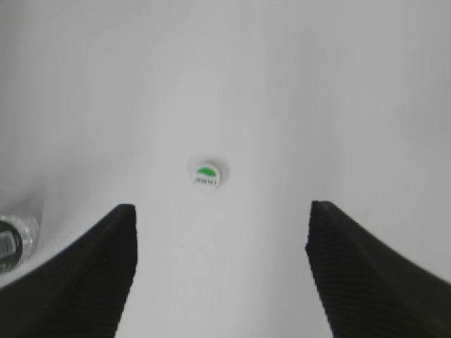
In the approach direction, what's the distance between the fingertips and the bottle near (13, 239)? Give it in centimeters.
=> Estimated 18.6 centimeters.
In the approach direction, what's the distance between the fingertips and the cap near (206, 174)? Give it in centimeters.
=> Estimated 21.9 centimeters.
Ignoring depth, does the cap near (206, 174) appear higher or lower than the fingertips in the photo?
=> In the photo, the cap near (206, 174) appears higher than the fingertips.
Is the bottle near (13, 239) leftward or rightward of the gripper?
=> Confirmed: left.
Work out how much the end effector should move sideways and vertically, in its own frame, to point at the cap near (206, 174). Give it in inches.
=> You'd move 0.6 inches to the left and 3.6 inches down.
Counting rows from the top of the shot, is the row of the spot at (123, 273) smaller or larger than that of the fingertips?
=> The row number is larger for the spot at (123, 273).
